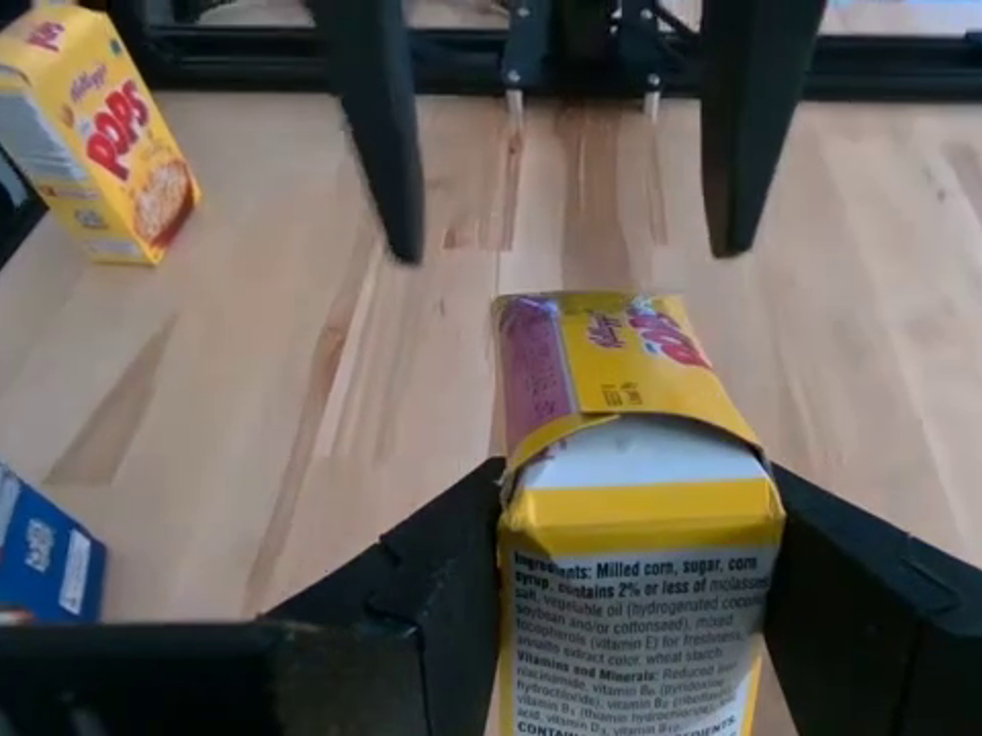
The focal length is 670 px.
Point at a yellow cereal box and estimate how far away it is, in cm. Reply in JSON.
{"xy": [50, 82], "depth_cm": 32.7}
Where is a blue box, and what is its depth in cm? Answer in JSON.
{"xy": [5, 563], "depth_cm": 23.1}
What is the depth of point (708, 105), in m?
0.119
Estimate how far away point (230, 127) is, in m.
0.505
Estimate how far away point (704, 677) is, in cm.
8.8
